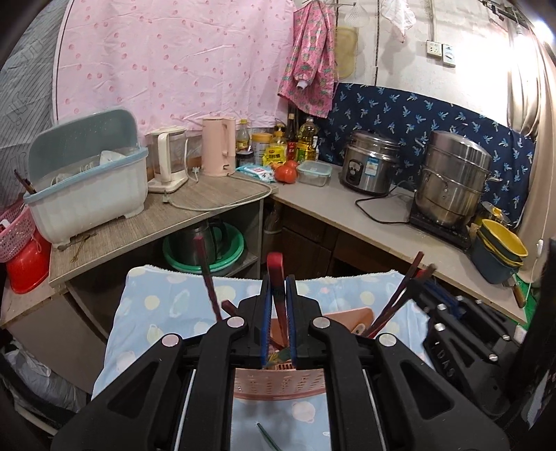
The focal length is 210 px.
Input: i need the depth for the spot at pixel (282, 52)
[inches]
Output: In camera coordinates, the spot at pixel (282, 52) has a depth of 36.3 inches.
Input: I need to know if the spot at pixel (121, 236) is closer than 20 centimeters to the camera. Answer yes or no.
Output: no
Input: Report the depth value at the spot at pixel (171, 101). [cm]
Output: The spot at pixel (171, 101) appears at a camera distance of 66.3 centimeters.
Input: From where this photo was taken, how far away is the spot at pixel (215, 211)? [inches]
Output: Along the camera's viewing axis, the spot at pixel (215, 211) is 23.9 inches out.
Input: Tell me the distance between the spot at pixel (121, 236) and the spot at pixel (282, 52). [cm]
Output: The distance separating the spot at pixel (121, 236) and the spot at pixel (282, 52) is roughly 119.7 centimeters.
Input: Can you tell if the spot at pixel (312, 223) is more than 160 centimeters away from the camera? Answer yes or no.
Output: no
